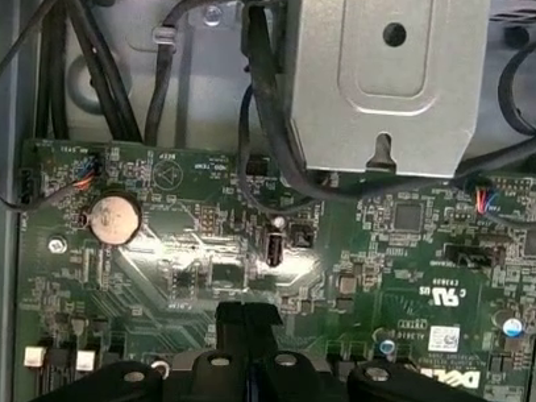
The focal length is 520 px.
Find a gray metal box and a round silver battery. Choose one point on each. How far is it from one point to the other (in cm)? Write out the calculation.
Gray metal box: pixel (393, 24), depth ≈ 13.3 cm
Round silver battery: pixel (113, 220), depth ≈ 21.4 cm
Difference across the image ≈ 10.8 cm
Depth difference = 21.4 − 13.3 = 8.1 cm
Distance = √(difference across the image² + depth difference²) = √(10.8² + 8.1²) = 13.5 cm
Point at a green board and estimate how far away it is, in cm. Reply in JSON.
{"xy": [190, 256], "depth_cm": 22.3}
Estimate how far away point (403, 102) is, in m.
0.13
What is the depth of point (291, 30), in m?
0.14
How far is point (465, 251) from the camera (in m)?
0.22
